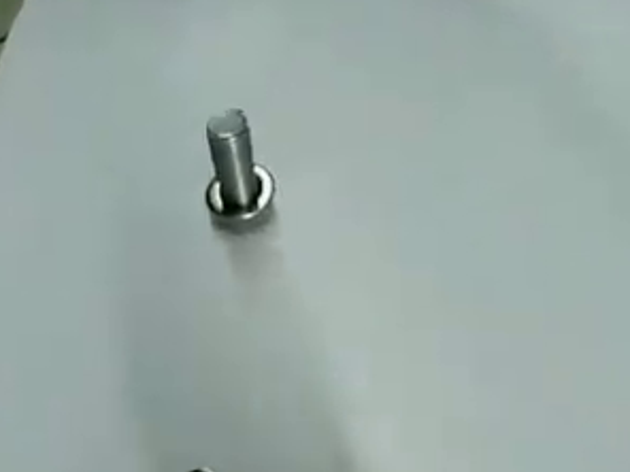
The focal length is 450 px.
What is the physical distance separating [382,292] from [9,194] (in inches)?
10.25

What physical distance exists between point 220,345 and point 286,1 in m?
0.315

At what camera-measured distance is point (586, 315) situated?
0.220 m

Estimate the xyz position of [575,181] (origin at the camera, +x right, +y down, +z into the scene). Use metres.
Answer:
(0.175, -0.044, 0.271)

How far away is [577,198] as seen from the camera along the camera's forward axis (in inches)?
10.37

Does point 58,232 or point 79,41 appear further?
point 79,41

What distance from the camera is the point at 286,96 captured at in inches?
11.85

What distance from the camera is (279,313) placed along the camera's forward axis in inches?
8.65

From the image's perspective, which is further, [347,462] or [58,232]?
[58,232]

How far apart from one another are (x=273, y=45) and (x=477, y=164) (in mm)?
182

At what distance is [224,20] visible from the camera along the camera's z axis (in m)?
0.357

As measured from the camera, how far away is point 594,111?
1.031ft

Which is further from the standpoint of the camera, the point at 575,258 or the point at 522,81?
the point at 522,81

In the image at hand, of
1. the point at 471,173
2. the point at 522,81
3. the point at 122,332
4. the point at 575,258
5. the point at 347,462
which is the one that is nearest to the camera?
the point at 347,462

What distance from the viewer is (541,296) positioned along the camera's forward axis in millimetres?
226

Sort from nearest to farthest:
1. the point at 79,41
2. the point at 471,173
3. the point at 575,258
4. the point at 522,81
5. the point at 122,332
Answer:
the point at 122,332 → the point at 575,258 → the point at 471,173 → the point at 522,81 → the point at 79,41

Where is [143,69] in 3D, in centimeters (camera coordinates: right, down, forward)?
(-13.6, -13.6, 32.4)

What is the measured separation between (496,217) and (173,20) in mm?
320

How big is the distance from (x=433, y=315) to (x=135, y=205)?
181mm

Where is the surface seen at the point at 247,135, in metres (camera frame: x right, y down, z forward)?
(-0.030, -0.046, 0.200)

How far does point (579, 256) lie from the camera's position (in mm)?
240

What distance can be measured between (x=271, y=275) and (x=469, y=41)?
27.0 cm

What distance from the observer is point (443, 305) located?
0.730 feet
